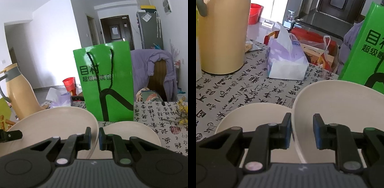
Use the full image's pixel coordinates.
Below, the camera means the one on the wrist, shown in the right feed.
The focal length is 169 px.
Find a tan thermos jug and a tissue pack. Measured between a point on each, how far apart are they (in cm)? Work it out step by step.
Tan thermos jug: pixel (224, 15), depth: about 33.9 cm
Tissue pack: pixel (286, 59), depth: about 46.2 cm
Difference across the image: about 16.3 cm
Depth difference = 46.2 - 33.9 = 12.3 cm
Distance = sqrt(difference across the image^2 + depth difference^2) = sqrt(16.3^2 + 12.3^2) = 20.4 cm
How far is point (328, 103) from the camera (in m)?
0.21
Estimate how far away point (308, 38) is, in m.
1.42
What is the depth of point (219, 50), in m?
0.39
